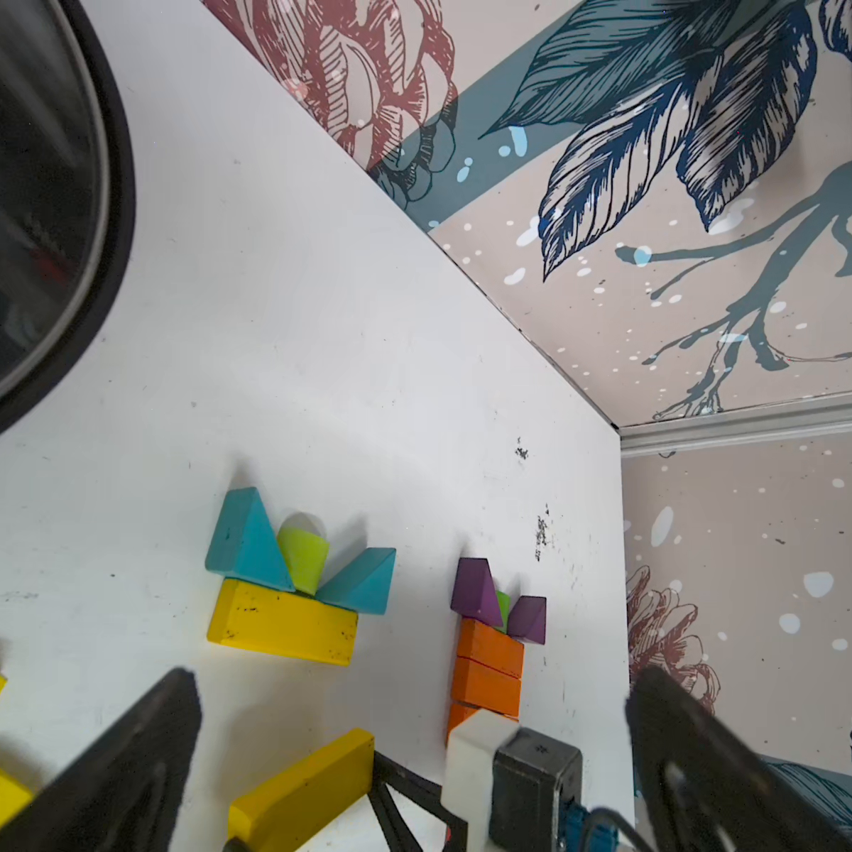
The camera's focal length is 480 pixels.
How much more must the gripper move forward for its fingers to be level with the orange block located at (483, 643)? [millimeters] Around 221 millimeters.
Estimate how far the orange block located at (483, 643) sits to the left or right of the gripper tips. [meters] 0.061 meters right.
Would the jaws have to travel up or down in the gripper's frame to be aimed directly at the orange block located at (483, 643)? Down.
